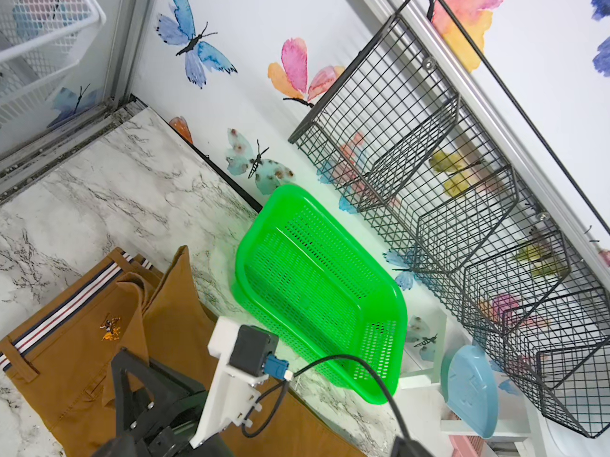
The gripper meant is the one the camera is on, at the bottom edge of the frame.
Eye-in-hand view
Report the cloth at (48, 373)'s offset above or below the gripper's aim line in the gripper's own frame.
17.7 cm down
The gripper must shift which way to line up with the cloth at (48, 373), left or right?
Left
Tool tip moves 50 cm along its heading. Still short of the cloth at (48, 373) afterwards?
Nope
